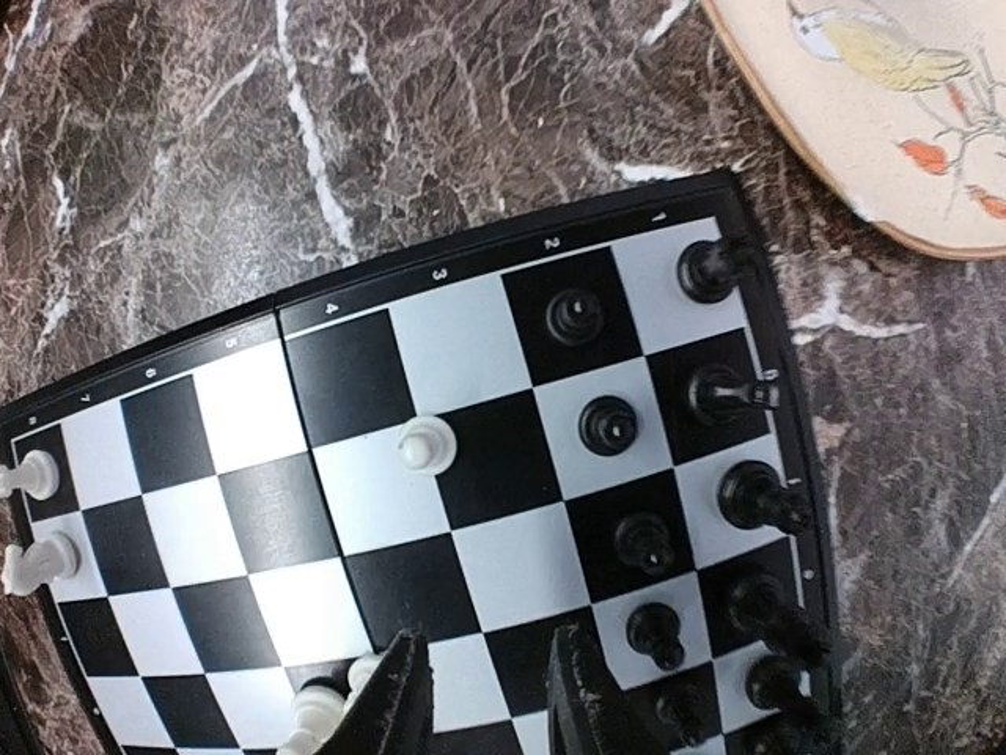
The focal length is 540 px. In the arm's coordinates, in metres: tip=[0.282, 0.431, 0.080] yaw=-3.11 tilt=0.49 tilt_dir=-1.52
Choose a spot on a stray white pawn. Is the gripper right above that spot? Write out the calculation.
Stray white pawn: at (425, 447)
Spot straight below the gripper: (493, 574)
Error right in the picture ≈ -0.018 m
Error up in the picture ≈ 0.036 m
Picture right, in the arm's axes = (cos(yaw), sin(yaw)) = (cos(-3.11), sin(-3.11)) = (-1.000, -0.032)
Picture up, in the arm's axes = (-sin(yaw), cos(yaw)) = (0.032, -1.000)
Move = error right × picture right + error up × picture up = -0.018 × (-1.000, -0.032) + 0.036 × (0.032, -1.000) = (0.019, -0.035) m
New position = tip + move = (0.282, 0.431) + (0.019, -0.035) = (0.301, 0.396) m
Length of the move = √(0.019² + (-0.035)²) = 0.040 m
Lined up (within 0.02 m)? 0.040 ≥ 0.02, so no
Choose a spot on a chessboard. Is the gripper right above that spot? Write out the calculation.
Chessboard: at (338, 375)
Spot straight below the gripper: (493, 574)
Error right in the picture ≈ -0.042 m
Error up in the picture ≈ 0.055 m
Picture right, in the arm's axes = (cos(yaw), sin(yaw)) = (cos(-3.11), sin(-3.11)) = (-1.000, -0.032)
Picture up, in the arm's axes = (-sin(yaw), cos(yaw)) = (0.032, -1.000)
Move = error right × picture right + error up × picture up = -0.042 × (-1.000, -0.032) + 0.055 × (0.032, -1.000) = (0.044, -0.054) m
New position = tip + move = (0.282, 0.431) + (0.044, -0.054) = (0.326, 0.377) m
Length of the move = √(0.044² + (-0.054)²) = 0.070 m
Lined up (within 0.02 m)? 0.070 ≥ 0.02, so no
